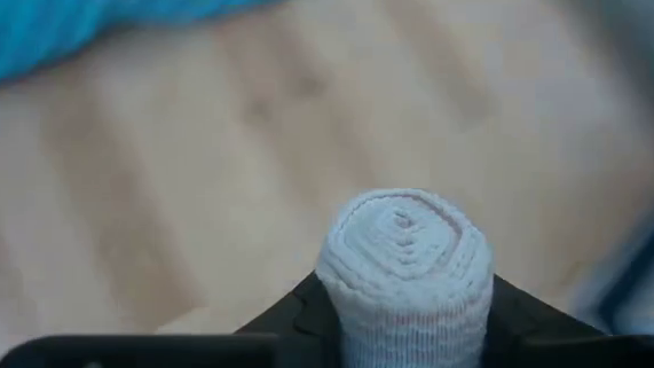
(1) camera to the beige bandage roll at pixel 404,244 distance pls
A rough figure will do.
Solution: 8 centimeters
